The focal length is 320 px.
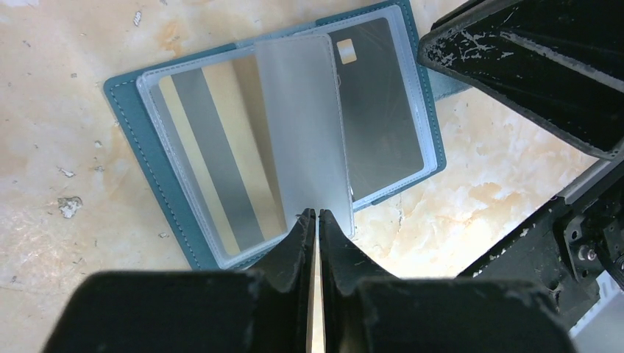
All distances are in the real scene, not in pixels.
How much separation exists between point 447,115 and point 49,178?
210mm

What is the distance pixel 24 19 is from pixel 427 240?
0.753ft

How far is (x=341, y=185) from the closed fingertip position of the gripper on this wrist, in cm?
2.2

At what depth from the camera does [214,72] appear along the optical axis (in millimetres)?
146

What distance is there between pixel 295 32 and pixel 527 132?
0.604ft

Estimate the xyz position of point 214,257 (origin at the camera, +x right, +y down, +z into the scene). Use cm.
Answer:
(-5.1, 4.0, 15.8)

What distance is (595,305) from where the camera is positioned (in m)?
0.29

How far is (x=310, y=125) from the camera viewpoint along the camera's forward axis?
5.98 inches

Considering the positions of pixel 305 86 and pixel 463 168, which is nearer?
pixel 305 86

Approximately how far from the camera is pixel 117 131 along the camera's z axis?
13.7 cm

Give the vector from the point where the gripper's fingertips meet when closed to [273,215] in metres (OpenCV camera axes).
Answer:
(-0.023, 0.001, 0.017)

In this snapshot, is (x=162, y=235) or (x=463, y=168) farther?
(x=463, y=168)

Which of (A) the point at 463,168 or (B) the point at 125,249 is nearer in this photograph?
(B) the point at 125,249

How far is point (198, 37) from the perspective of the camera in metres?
0.14

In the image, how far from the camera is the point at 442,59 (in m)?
0.13

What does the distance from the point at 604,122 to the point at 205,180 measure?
15.7cm

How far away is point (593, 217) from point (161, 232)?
1.042 ft

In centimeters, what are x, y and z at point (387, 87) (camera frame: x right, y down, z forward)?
(3.8, -4.9, 17.3)

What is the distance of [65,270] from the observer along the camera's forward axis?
137 millimetres

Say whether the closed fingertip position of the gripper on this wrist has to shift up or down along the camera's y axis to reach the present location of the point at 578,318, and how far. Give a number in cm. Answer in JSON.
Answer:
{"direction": "down", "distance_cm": 10.5}

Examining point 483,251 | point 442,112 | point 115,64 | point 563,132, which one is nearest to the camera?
point 563,132

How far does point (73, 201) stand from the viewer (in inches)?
5.29

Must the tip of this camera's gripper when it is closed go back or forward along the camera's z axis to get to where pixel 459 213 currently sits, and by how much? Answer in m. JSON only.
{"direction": "forward", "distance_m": 0.068}

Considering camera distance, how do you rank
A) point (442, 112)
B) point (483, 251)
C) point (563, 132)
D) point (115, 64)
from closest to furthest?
point (563, 132)
point (115, 64)
point (442, 112)
point (483, 251)

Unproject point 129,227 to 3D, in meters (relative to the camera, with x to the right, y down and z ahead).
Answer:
(-0.086, 0.023, 0.144)

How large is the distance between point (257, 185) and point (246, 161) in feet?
0.04

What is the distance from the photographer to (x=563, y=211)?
0.833 ft
